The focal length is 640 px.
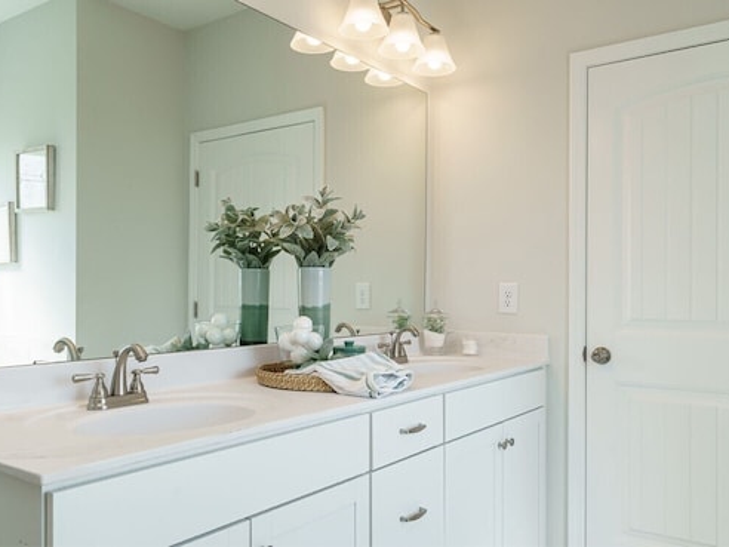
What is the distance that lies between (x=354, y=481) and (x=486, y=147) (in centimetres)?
152

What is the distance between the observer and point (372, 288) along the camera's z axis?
2381 millimetres

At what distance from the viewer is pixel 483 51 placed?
2.52 meters

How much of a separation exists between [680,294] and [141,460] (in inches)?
69.9

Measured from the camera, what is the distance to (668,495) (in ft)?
6.96

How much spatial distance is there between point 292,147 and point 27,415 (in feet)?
3.75

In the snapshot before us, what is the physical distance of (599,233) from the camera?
2242mm

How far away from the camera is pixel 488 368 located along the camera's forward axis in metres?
2.15

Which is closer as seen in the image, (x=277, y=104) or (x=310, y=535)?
(x=310, y=535)

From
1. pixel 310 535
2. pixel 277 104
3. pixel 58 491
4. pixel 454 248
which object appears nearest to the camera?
pixel 58 491

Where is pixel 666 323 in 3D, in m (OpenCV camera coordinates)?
(0.99, 0.17, 2.13)

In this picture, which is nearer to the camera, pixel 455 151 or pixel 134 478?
pixel 134 478

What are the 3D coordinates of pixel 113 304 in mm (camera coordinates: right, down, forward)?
(-608, 75, 1552)

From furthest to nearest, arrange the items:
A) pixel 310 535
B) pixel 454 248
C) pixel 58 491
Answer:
pixel 454 248 > pixel 310 535 > pixel 58 491

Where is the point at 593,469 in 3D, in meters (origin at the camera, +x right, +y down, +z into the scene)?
(0.80, 0.68, 2.25)

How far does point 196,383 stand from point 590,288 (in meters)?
1.38

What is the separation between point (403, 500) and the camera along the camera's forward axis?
1600 millimetres

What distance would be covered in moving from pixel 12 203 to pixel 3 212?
0.03m

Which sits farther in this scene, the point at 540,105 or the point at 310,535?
the point at 540,105

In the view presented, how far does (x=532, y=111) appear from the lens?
2397 millimetres

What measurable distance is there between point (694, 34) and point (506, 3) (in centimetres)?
70

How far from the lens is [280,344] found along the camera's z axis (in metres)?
1.82

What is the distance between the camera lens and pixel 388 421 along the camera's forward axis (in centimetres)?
155
